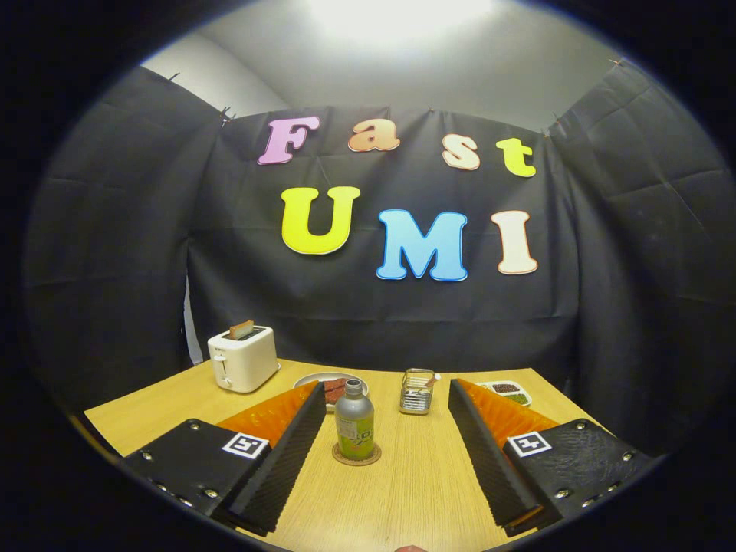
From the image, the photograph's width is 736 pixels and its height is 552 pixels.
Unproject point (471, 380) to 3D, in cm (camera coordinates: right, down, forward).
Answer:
(29.3, 34.6, 62.2)

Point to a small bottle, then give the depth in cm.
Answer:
[354,424], 29.8 cm

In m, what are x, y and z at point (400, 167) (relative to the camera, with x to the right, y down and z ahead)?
(0.117, -0.485, 0.886)

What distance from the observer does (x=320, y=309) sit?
89.7 cm

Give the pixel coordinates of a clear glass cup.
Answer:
(418,392)

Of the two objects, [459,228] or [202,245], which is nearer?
[459,228]

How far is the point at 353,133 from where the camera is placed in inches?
37.23

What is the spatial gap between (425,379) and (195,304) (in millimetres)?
1100

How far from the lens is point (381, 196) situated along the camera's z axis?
34.97 inches

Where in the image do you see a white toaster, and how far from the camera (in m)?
(243, 358), 0.564 m

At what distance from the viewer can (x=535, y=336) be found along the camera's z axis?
721mm

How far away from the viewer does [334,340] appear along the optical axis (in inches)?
34.71

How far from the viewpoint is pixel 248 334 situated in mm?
649

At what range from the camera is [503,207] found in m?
0.803

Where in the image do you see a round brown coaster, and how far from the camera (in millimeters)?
(346, 461), 304 millimeters

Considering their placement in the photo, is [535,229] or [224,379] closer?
[224,379]

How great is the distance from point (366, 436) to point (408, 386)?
0.222m

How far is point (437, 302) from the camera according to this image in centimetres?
81.9

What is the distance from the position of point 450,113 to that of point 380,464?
1385 mm

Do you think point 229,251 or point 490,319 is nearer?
point 490,319

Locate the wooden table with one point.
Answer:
[392, 491]

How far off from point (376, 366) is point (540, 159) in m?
1.187

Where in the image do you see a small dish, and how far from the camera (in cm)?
[510,392], 48.4 cm
